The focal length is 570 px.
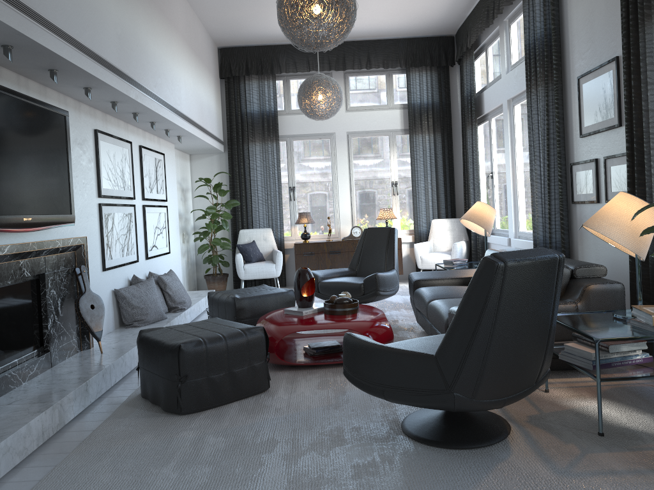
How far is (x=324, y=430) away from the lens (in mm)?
2563

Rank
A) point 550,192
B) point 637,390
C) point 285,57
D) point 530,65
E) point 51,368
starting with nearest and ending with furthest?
point 637,390 < point 51,368 < point 550,192 < point 530,65 < point 285,57

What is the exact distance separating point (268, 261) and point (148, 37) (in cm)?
353

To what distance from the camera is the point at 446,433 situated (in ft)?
7.81

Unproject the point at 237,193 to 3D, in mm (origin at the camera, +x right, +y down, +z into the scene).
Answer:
(-1215, -389, 7665)

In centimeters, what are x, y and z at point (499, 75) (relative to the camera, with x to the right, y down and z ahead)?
(193, -164, 632)

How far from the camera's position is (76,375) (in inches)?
126

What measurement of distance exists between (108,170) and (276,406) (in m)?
2.56

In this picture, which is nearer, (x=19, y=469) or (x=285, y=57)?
(x=19, y=469)

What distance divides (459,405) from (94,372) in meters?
2.14

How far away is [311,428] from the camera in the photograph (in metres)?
2.60

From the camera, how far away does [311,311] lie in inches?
153

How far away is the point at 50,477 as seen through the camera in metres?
2.25

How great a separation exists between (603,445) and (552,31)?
3458 millimetres

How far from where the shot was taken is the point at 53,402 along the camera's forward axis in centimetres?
273

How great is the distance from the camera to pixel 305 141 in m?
7.84

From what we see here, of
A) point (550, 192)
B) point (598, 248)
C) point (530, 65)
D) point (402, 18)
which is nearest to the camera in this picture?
point (598, 248)

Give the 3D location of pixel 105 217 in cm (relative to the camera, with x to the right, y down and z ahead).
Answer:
(-172, -3, 441)

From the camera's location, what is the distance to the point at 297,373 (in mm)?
3525

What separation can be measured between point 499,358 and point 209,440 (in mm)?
1333

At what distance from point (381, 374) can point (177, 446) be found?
968 millimetres

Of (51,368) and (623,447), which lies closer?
(623,447)

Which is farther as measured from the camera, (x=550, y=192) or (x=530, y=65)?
(x=530, y=65)
